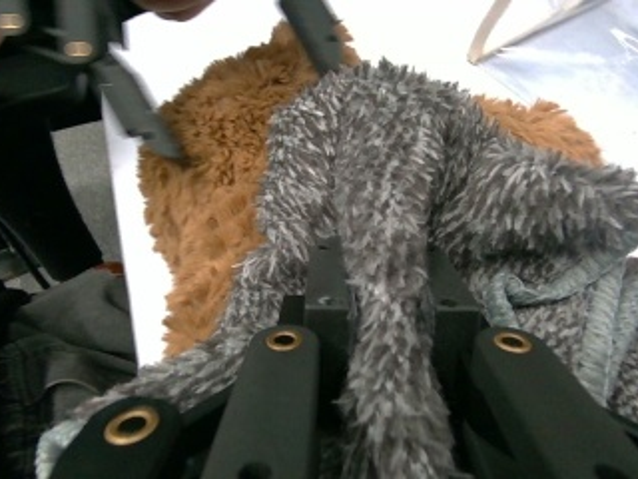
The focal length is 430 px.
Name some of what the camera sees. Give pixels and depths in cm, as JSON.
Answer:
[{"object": "grey sweater", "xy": [405, 248], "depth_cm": 8.2}]

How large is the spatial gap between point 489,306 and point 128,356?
1.102 ft

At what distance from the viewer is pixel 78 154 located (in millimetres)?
1522

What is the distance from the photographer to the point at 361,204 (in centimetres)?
9.2

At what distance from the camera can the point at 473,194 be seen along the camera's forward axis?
97 mm

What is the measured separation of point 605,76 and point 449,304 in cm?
30.7

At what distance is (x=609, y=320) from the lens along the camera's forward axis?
9.1cm

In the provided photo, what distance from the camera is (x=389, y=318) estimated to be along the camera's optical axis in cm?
7.4

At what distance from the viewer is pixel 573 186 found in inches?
3.54

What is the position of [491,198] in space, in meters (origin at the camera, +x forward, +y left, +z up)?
(0.094, -0.038, 0.009)

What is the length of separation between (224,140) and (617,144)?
23.3cm

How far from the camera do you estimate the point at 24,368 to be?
304 mm

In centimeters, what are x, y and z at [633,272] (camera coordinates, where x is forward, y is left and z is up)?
(9.9, -7.4, -0.8)

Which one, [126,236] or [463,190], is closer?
[463,190]

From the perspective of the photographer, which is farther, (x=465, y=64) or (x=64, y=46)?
(x=465, y=64)

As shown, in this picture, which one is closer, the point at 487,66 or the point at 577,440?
the point at 577,440

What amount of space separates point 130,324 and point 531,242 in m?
0.337

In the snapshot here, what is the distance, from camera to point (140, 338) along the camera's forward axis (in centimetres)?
24.8
